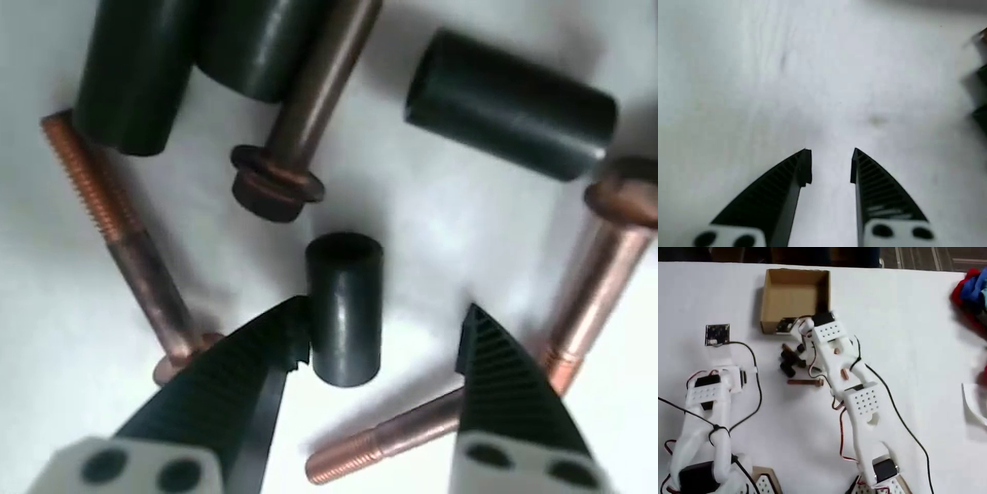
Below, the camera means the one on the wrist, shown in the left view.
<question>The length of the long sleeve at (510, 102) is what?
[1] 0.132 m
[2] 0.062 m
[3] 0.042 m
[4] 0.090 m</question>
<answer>3</answer>
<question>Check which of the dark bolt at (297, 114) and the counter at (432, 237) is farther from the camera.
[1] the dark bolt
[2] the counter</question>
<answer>2</answer>
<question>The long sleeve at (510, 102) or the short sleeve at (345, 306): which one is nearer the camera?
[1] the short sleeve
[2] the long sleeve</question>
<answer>2</answer>
